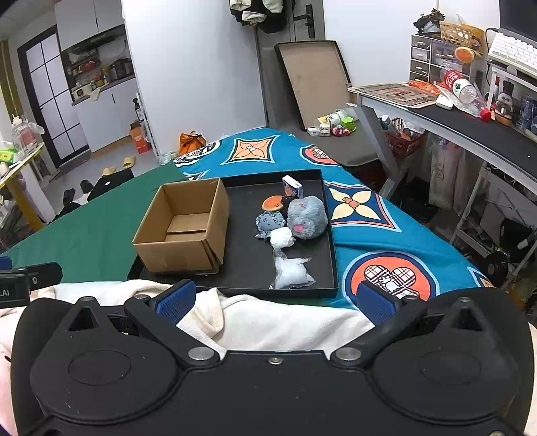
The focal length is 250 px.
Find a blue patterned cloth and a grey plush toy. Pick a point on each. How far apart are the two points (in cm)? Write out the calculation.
Blue patterned cloth: pixel (383, 247), depth ≈ 44.9 cm
Grey plush toy: pixel (306, 215), depth ≈ 46.0 cm
Difference in the image plane ≈ 16.1 cm
Depth difference = 46.0 - 44.9 = 1.1 cm
Total distance = √(difference in the image plane² + depth difference²) = √(16.1² + 1.1²) = 16.1 cm
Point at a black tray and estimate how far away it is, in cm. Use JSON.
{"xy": [247, 271], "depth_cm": 45.4}
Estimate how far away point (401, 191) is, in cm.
85.0
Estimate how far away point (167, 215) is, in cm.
55.5
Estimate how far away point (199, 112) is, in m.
1.620
